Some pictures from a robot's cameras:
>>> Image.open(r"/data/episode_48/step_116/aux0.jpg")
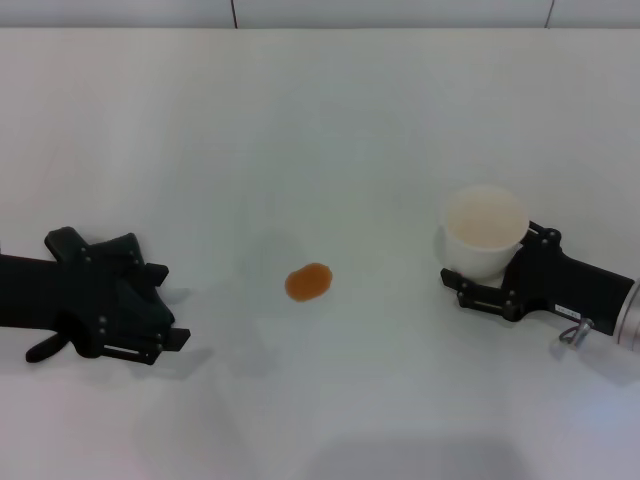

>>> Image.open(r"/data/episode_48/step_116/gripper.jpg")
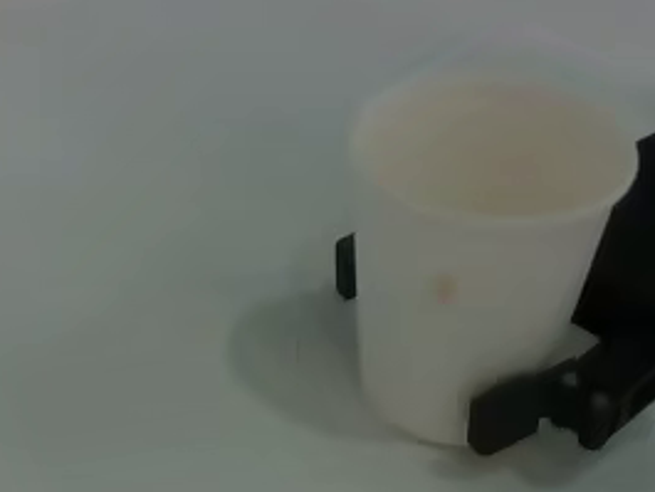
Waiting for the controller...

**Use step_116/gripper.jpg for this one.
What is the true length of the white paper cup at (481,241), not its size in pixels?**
9.8 cm.

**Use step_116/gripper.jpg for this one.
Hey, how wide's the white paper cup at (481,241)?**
About 6.2 cm.

